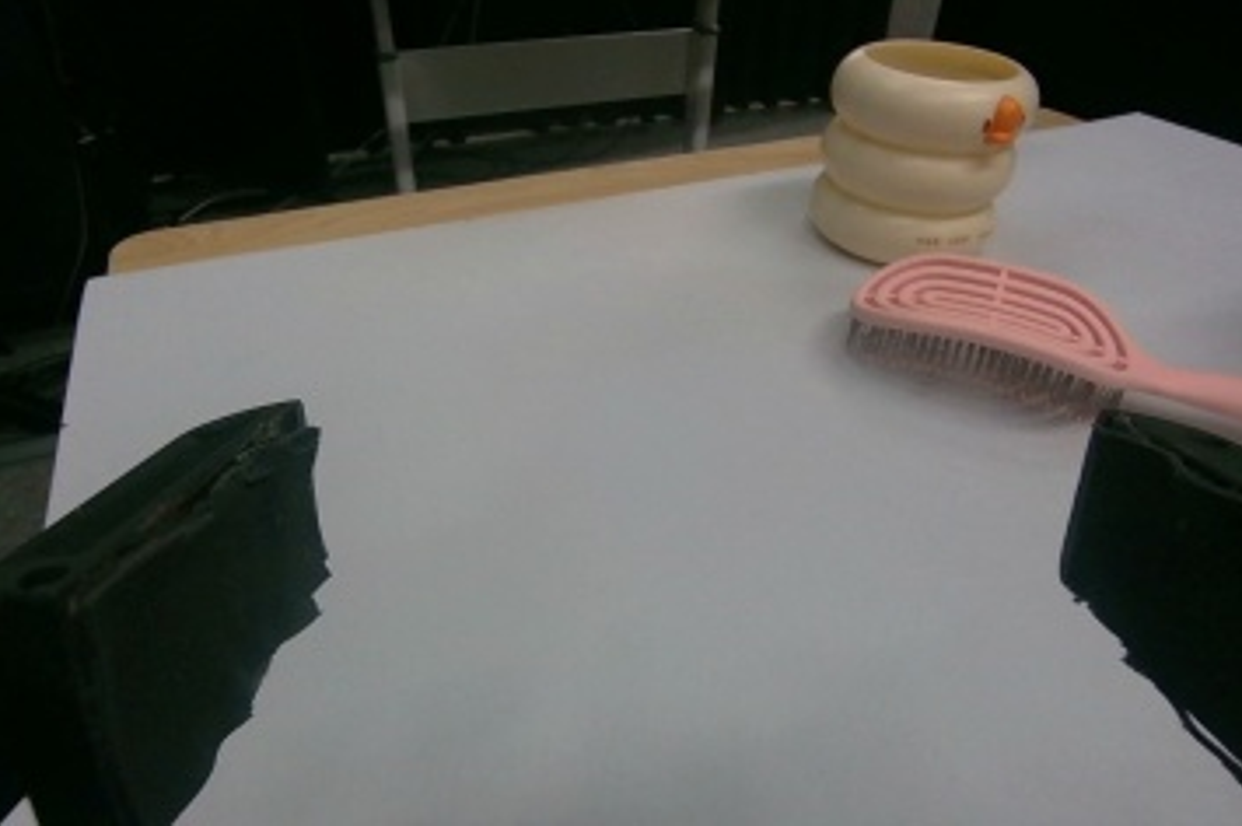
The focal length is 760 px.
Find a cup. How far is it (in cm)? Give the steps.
Pixel: (935, 99)
Endpoints: (825, 137), (1011, 169)
Size in pixels = sqrt((1011 - 825)**2 + (169 - 137)**2) = 189 px
Physical size ~ 9.5 cm
Distance = focal length * physical size / size in pixels = 760 * 9.5 / 189 = 38.2 cm
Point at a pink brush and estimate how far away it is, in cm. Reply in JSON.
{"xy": [956, 313], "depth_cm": 32.0}
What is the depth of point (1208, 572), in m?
0.072
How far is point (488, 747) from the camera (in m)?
0.203
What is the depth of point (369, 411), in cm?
31.1
